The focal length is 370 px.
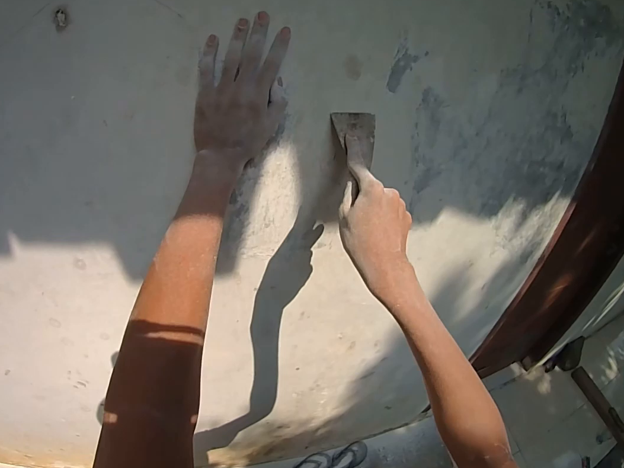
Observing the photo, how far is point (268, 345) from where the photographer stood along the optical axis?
2.338 feet

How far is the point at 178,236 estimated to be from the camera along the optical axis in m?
0.28

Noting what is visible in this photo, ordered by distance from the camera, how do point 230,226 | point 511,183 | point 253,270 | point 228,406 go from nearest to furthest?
point 230,226 < point 253,270 < point 511,183 < point 228,406

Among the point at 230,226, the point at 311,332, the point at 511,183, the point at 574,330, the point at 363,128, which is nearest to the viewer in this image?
the point at 363,128

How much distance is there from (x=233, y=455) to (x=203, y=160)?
1.29 meters

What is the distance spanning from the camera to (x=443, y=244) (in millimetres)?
655

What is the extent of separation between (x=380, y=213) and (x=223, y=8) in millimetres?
263

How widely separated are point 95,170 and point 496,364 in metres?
2.09

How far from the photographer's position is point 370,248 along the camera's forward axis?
0.36 metres

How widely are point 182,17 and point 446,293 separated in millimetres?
727

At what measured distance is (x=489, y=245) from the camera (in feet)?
2.37

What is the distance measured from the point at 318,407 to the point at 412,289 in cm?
82.7

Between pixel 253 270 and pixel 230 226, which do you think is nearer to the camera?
pixel 230 226

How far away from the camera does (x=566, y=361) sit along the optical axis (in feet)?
6.01

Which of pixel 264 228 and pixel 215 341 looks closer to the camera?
pixel 264 228

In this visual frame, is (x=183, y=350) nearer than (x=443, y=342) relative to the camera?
Yes

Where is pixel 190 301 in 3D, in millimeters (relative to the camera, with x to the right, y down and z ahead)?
(-84, 48, 243)

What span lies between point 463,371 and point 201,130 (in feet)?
1.23

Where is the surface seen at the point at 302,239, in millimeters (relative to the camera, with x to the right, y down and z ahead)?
(-13, 8, 543)

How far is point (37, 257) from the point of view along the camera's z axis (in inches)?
16.52

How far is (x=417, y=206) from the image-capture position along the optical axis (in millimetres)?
576

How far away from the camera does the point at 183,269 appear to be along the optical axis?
0.26m

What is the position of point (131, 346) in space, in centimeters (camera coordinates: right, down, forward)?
(-11.1, 7.2, 19.9)
